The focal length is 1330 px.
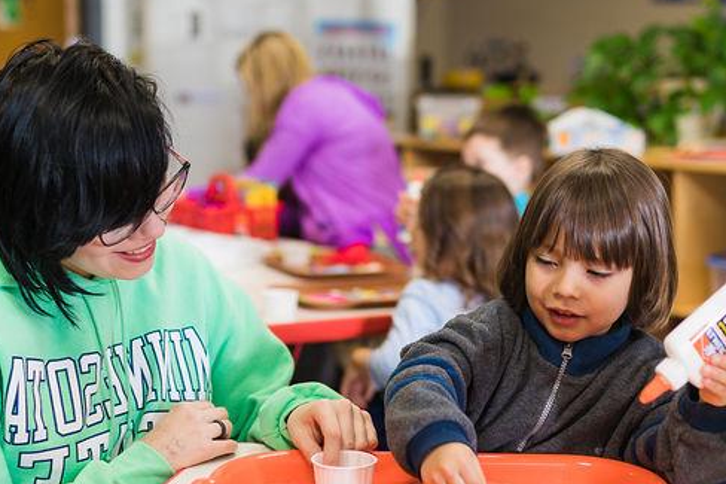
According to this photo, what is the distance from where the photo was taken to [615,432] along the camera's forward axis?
168 cm

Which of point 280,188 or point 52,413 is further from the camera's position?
point 280,188

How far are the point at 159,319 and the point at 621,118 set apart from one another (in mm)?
3161

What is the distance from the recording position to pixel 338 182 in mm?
4416

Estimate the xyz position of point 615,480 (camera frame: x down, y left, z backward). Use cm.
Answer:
(27, -28, -149)

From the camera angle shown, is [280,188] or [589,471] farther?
[280,188]

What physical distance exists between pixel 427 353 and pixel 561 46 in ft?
26.1

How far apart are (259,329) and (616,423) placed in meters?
0.50

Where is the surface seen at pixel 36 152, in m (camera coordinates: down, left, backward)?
(-0.09, 0.35, -1.40)

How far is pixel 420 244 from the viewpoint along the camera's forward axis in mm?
2795

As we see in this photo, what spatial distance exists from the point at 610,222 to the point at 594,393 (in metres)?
0.22

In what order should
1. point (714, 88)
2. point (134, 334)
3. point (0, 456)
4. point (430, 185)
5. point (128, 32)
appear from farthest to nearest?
1. point (128, 32)
2. point (714, 88)
3. point (430, 185)
4. point (134, 334)
5. point (0, 456)

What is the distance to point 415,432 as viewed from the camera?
148 centimetres

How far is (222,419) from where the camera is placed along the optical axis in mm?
1554

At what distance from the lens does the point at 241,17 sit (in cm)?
575

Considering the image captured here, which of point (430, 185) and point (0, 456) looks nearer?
point (0, 456)

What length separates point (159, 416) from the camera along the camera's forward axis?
1645 millimetres

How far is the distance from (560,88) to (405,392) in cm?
807

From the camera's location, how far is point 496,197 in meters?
2.79

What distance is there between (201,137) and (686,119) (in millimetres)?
2170

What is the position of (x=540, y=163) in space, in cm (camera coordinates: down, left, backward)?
(-23, -53, -400)

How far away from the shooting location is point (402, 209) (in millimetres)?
3549

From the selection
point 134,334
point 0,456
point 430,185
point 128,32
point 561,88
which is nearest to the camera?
point 0,456
